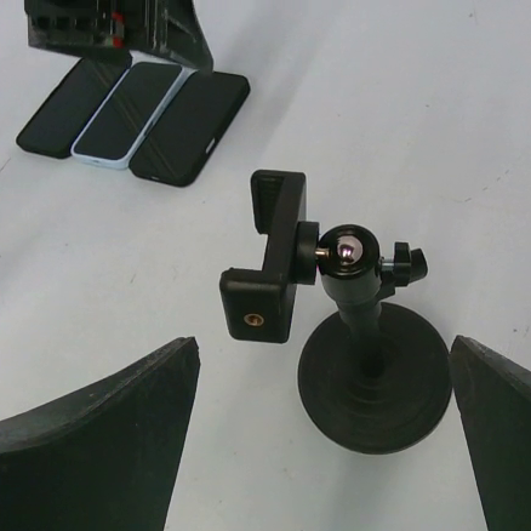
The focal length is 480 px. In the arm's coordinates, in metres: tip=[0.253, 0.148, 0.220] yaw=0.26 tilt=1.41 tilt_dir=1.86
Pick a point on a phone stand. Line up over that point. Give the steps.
Phone stand: at (374, 376)
Going straight down, the gripper lands at: (375, 467)
Offset right in the picture ~ 0.002 m
Offset up in the picture ~ 0.059 m
Picture right, in the arm's axes = (cos(yaw), sin(yaw)) = (cos(0.26), sin(0.26)) = (0.966, 0.257)
Picture up, in the arm's axes = (-sin(yaw), cos(yaw)) = (-0.257, 0.966)
Move = offset right * picture right + offset up * picture up = 0.002 * (0.966, 0.257) + 0.059 * (-0.257, 0.966) = (-0.013, 0.058) m
Goal = tip + move = (0.253, 0.148) + (-0.013, 0.058) = (0.240, 0.206) m
Distance to move = sqrt((-0.013)**2 + 0.058**2) = 0.059 m
Lined up already (within 0.02 m)? 0.059 >= 0.02, so no
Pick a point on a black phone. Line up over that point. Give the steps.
Black phone: at (188, 132)
Going straight down, the gripper lands at: (375, 467)
Offset right in the picture ~ -0.172 m
Offset up in the picture ~ 0.325 m
Picture right, in the arm's axes = (cos(yaw), sin(yaw)) = (cos(0.26), sin(0.26)) = (0.966, 0.257)
Picture up, in the arm's axes = (-sin(yaw), cos(yaw)) = (-0.257, 0.966)
Move = offset right * picture right + offset up * picture up = -0.172 * (0.966, 0.257) + 0.325 * (-0.257, 0.966) = (-0.250, 0.270) m
Goal = tip + move = (0.253, 0.148) + (-0.250, 0.270) = (0.003, 0.418) m
Distance to move = sqrt((-0.250)**2 + 0.270**2) = 0.368 m
Lined up already (within 0.02 m)? 0.368 >= 0.02, so no
